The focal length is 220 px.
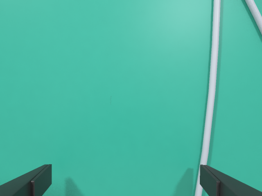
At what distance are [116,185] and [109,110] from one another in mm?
58

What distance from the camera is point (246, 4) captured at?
16.5cm

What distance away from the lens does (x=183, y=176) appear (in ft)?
0.55

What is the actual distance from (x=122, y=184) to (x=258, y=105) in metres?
0.12

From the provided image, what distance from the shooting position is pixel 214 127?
167mm

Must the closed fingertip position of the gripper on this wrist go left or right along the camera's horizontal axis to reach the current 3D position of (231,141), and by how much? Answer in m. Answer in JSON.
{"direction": "right", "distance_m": 0.082}

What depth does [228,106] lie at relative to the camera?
0.17 meters

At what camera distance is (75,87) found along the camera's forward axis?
0.16 m

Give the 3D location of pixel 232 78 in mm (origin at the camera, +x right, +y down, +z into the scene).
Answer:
(78, -15, 166)

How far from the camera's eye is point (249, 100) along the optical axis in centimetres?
16.7

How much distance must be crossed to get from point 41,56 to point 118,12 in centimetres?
6.6

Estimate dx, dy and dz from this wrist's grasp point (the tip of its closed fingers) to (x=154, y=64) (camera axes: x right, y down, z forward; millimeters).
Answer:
(21, -79, 11)

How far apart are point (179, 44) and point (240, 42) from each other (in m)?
0.05

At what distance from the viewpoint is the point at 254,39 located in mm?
166

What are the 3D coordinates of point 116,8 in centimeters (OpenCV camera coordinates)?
(-1.1, -6.7, 16.1)

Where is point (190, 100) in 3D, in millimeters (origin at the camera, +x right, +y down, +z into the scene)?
(46, 2, 165)

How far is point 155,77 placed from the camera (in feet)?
0.54

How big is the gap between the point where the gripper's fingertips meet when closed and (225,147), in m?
0.08

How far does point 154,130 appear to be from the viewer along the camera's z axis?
165 mm

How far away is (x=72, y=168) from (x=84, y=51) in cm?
8.9

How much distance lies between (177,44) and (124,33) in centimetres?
4.1
